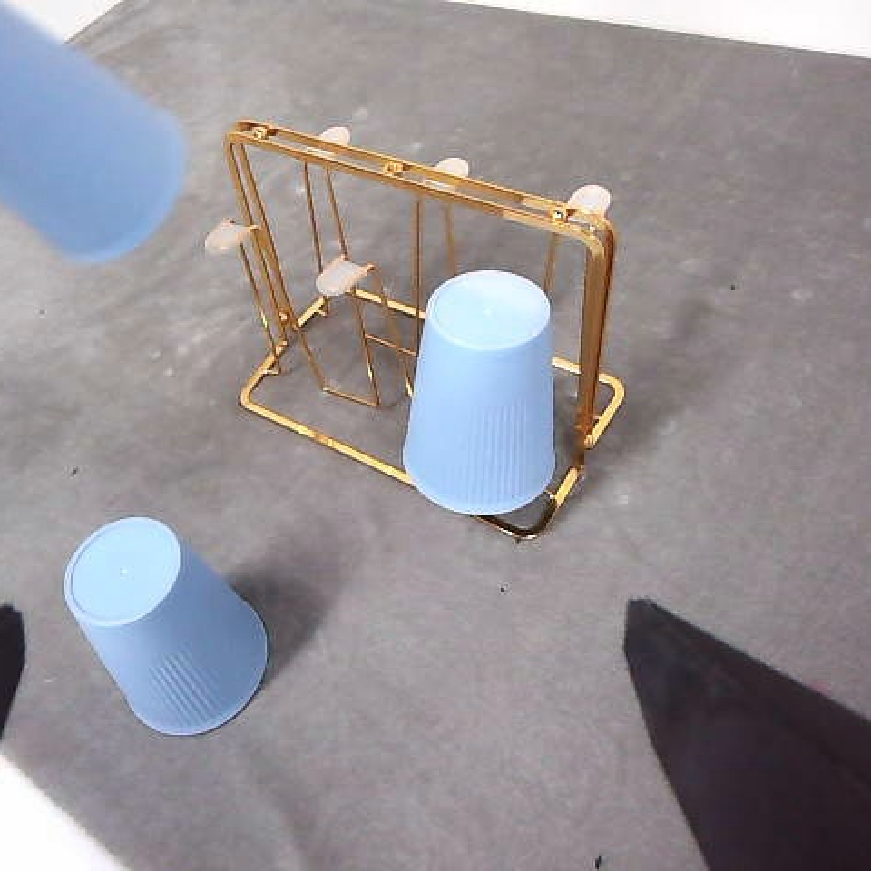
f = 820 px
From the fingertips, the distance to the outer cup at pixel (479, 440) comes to 10.8 inches.
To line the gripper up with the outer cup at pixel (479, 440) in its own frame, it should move 2.9 inches right and 2.8 inches down.
